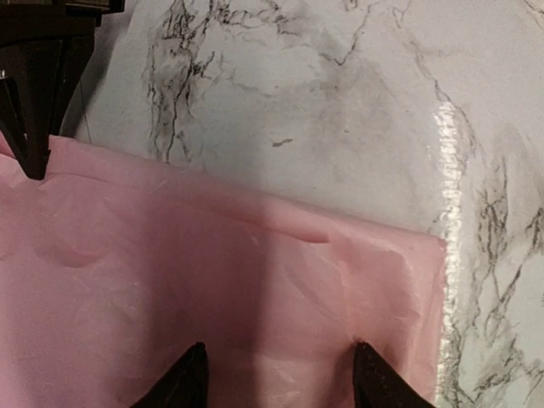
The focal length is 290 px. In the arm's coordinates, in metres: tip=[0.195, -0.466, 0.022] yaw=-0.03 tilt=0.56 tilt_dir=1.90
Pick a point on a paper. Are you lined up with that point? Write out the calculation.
Paper: pixel (134, 259)
Spot straight below the gripper: (282, 353)
Error right in the image ≈ -0.068 m
Error up in the image ≈ 0.034 m
Image right, in the arm's axes = (cos(yaw), sin(yaw)) = (cos(-0.03), sin(-0.03)) = (1.000, -0.030)
Image up, in the arm's axes = (-sin(yaw), cos(yaw)) = (0.030, 1.000)
Move = error right × image right + error up × image up = -0.068 × (1.000, -0.030) + 0.034 × (0.030, 1.000) = (-0.067, 0.036) m
New position = tip + move = (0.195, -0.466) + (-0.067, 0.036) = (0.128, -0.430) m
Distance to move = √((-0.067)² + 0.036²) = 0.076 m
Lined up (within 0.02 m)? 0.076 ≥ 0.02, so no
